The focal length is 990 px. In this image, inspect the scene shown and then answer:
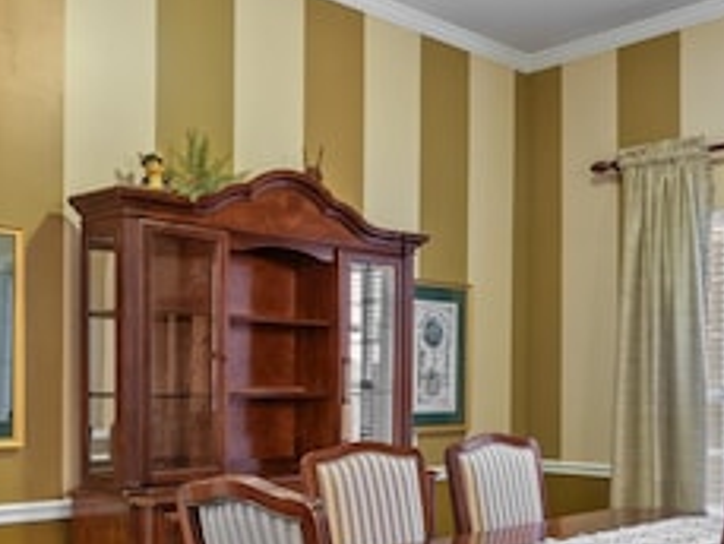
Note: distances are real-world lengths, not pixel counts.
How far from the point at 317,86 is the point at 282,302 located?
3.47ft

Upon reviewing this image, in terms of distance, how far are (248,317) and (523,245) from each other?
80.0 inches

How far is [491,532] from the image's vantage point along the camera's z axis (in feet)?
10.1

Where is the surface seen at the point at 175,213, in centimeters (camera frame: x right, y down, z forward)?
(-63, -19, 353)

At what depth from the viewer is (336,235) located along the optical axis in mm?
4034

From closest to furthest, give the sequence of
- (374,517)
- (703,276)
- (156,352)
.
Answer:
(374,517) → (156,352) → (703,276)

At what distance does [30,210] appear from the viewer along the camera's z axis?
360 cm

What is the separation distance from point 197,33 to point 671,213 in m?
2.26

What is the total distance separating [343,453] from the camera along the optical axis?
9.83 feet

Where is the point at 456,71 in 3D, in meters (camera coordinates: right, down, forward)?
(0.50, -1.00, 5.21)

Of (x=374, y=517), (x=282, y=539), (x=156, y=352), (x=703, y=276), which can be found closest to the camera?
(x=282, y=539)

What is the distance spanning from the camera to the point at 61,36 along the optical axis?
379 cm

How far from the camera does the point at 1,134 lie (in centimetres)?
358

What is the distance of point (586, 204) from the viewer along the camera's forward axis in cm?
517

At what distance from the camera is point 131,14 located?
3986 millimetres

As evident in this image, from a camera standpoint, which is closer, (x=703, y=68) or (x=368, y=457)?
(x=368, y=457)

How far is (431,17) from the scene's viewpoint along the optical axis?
199 inches

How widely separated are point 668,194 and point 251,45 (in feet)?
6.61

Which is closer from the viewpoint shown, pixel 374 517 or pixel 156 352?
pixel 374 517

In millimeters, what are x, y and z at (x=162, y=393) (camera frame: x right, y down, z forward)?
(-693, 439, 3537)

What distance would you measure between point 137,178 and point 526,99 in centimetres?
247

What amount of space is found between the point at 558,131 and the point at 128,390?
2.92 meters
